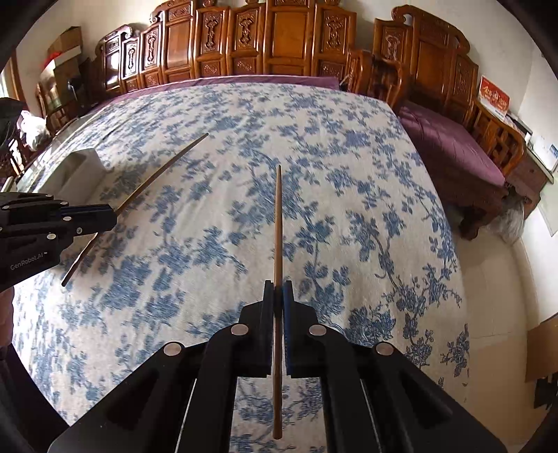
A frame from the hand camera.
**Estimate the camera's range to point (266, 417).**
116 millimeters

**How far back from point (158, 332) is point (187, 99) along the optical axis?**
299 millimeters

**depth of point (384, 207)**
233 millimeters

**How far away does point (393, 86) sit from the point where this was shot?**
541 millimeters

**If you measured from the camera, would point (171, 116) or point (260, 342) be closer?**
point (260, 342)

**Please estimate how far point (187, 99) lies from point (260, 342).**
594 millimeters

